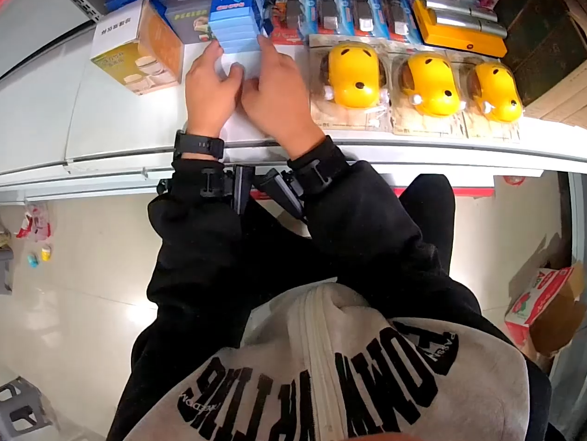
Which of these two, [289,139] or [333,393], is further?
[289,139]

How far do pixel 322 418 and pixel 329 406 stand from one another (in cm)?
1.1

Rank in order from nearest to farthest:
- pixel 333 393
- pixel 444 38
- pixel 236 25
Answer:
pixel 333 393
pixel 236 25
pixel 444 38

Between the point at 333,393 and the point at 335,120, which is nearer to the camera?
the point at 333,393

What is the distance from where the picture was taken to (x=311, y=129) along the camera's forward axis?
33.0cm

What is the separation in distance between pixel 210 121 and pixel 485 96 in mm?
385

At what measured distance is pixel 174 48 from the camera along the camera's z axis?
1.153ft

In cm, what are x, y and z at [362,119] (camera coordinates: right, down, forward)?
(9.6, -13.4, 36.1)

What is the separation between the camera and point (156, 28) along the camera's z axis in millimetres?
291

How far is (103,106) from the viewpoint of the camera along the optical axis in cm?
38.9

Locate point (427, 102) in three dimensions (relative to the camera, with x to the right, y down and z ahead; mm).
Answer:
(173, -144, 309)

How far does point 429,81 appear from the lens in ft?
0.99

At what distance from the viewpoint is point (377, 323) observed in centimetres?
27.0

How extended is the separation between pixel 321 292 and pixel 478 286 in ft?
3.40

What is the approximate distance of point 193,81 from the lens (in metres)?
0.33

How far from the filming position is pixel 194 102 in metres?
0.33

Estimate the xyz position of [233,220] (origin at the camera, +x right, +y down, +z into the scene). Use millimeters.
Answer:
(-70, 1, 331)

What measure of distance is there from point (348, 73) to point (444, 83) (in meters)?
0.13

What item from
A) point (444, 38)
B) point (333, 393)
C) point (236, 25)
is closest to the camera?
point (333, 393)

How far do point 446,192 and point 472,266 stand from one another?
1.742 ft

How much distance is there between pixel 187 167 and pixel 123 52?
182 mm

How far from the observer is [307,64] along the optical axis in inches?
14.64

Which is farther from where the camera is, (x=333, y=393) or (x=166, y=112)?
(x=166, y=112)
